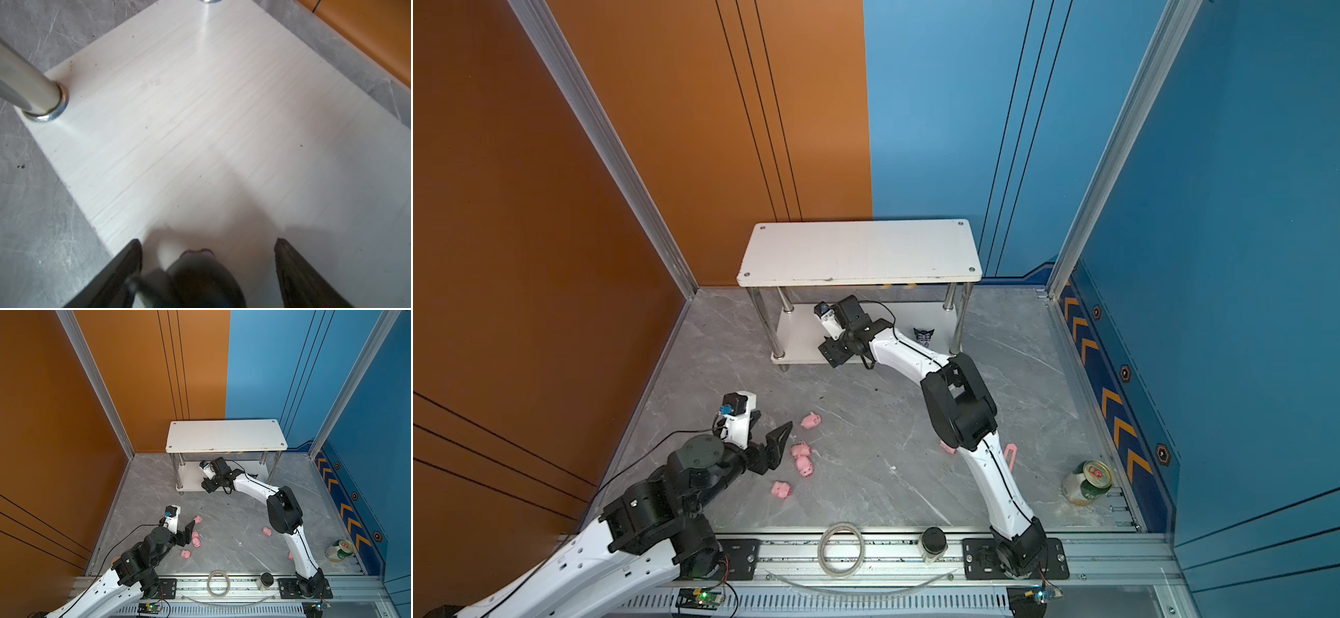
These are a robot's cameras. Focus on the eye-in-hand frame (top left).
side offset from the fingertips to the chrome leg seen at (20, 88): left: 0.103 m
gripper advance needed to reach the chrome leg seen at (20, 88): 0.040 m
